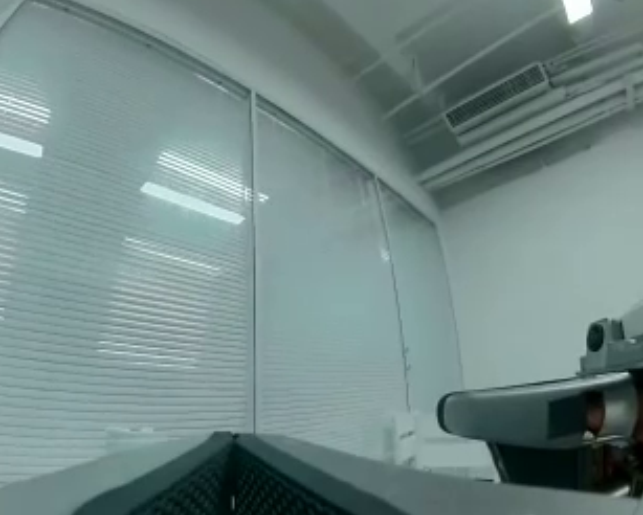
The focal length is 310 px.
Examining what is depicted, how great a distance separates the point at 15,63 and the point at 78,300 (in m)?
0.829

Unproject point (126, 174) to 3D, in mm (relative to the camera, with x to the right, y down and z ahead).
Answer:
(-590, -276, 847)

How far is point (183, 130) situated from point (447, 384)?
92.68 inches

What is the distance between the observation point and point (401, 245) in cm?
226.6

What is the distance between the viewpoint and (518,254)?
269.6cm

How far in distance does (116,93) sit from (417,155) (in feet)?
9.238

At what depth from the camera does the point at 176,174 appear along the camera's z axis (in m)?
1.002

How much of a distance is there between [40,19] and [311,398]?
1804 mm

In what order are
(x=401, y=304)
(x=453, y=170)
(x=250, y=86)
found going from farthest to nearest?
(x=453, y=170), (x=401, y=304), (x=250, y=86)

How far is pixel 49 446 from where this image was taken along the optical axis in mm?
465

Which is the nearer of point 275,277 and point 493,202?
point 275,277

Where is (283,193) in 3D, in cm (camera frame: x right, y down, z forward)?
(-16.3, -29.1, 142.6)

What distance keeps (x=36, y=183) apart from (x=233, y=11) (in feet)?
5.521

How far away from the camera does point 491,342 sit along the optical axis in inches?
101.29

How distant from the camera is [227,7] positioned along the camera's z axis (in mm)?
1617

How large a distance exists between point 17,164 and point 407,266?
218.0 centimetres

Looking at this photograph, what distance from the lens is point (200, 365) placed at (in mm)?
856

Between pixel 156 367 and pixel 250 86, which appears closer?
pixel 156 367

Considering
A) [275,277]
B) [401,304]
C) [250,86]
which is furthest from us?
[401,304]

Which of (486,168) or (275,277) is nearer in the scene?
(275,277)

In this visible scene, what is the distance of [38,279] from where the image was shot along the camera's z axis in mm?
565

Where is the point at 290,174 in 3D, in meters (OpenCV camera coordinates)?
(-0.140, -0.398, 1.509)

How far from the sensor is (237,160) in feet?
4.143
